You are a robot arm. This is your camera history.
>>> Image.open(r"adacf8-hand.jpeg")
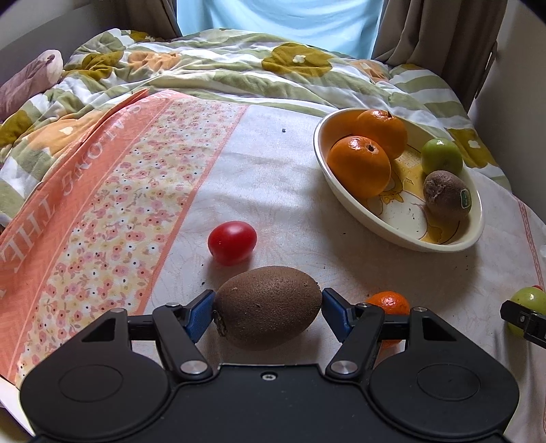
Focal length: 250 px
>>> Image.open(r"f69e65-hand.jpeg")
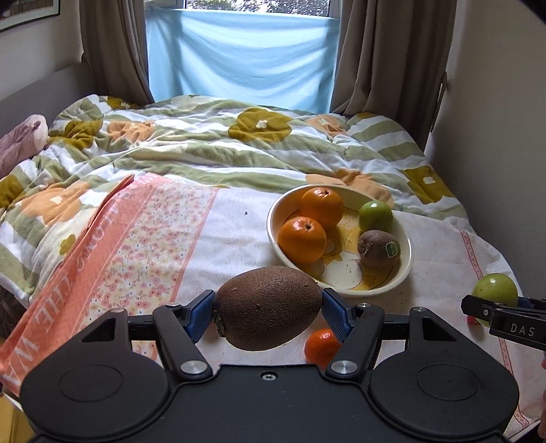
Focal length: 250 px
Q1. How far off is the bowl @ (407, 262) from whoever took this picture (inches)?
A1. 11.3 in, roughly.

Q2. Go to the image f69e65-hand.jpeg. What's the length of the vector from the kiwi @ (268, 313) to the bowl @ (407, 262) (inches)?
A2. About 9.5 in.

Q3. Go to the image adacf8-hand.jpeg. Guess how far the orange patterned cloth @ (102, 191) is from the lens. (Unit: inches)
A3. 8.4 in or so.

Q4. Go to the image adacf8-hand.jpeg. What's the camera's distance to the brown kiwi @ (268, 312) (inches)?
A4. 4.8 in.

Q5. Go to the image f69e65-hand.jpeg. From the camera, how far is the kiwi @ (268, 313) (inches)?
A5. Its depth is about 4.8 in.

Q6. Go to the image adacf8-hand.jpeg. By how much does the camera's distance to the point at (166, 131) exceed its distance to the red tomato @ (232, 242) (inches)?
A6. About 3.9 in further away.

